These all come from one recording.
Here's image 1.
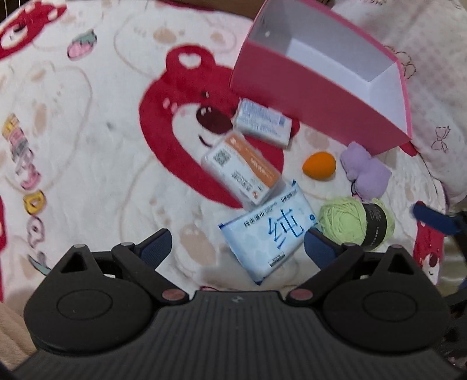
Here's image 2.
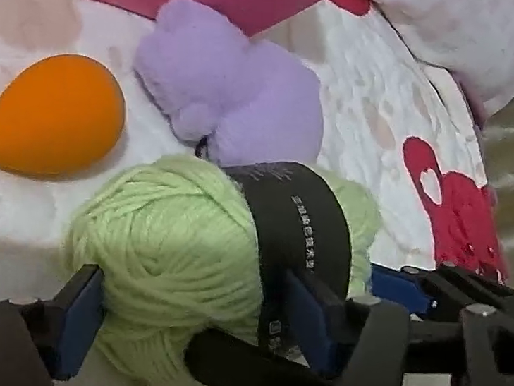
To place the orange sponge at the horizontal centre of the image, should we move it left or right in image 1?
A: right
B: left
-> B
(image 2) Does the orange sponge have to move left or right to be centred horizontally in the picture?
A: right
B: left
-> A
